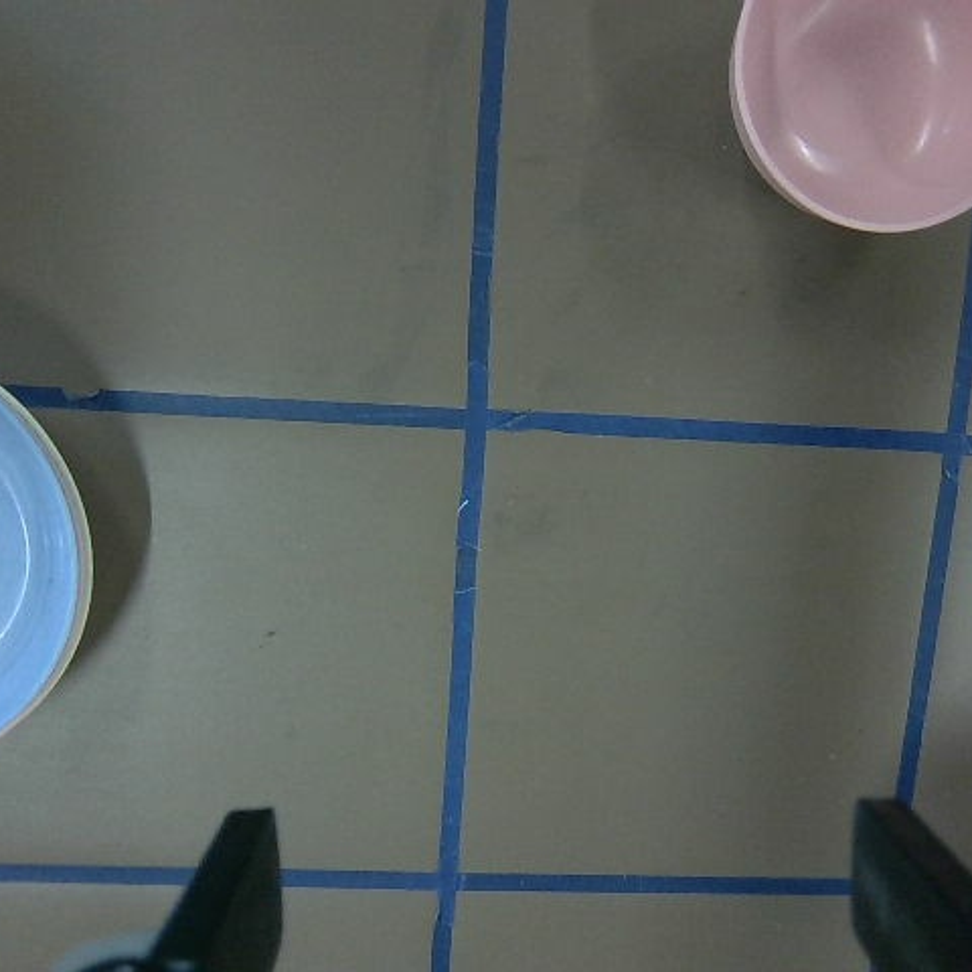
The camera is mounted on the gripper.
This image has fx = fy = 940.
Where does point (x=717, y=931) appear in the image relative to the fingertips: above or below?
below

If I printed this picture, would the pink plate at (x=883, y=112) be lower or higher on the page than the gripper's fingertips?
higher

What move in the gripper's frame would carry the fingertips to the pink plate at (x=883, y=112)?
right by 0.167m, then up by 0.198m, then forward by 0.294m

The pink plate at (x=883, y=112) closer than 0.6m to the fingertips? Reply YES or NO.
YES

